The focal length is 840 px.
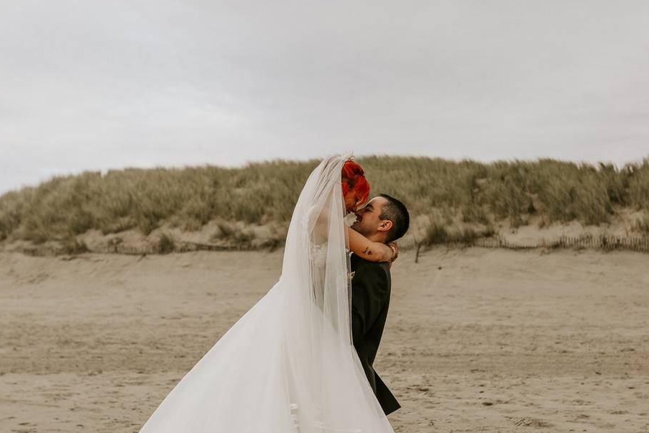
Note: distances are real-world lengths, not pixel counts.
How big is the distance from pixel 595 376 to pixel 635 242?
6.28 m

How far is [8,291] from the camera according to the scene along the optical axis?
62.0 feet

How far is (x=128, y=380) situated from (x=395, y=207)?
7851 millimetres

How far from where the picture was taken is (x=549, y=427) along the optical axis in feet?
27.5

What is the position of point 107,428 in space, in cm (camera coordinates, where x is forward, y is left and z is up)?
(866, 223, -218)

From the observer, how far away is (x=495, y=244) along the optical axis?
17.1m

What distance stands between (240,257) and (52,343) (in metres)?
5.12

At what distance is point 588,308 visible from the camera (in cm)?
1446

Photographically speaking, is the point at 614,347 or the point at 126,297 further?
the point at 126,297

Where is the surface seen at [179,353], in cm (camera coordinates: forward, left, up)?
(1299, 224, -212)

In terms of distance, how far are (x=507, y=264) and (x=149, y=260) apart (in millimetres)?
8026

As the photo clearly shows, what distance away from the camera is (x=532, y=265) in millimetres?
16237

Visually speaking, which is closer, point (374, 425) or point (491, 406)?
point (374, 425)

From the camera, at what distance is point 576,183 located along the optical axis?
59.6ft

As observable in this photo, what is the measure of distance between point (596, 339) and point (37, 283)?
40.9ft

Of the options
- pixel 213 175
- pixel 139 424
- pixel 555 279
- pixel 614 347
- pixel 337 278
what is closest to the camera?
pixel 337 278

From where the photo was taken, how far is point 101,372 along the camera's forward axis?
38.8 feet

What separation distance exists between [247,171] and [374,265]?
64.1 feet

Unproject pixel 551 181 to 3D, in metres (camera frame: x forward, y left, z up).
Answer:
(18.27, -4.96, 0.76)

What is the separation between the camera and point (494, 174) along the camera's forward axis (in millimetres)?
19777

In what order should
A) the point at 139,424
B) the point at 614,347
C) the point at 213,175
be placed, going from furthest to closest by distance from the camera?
the point at 213,175, the point at 614,347, the point at 139,424

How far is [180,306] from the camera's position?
1647 cm

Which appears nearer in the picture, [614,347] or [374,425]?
[374,425]
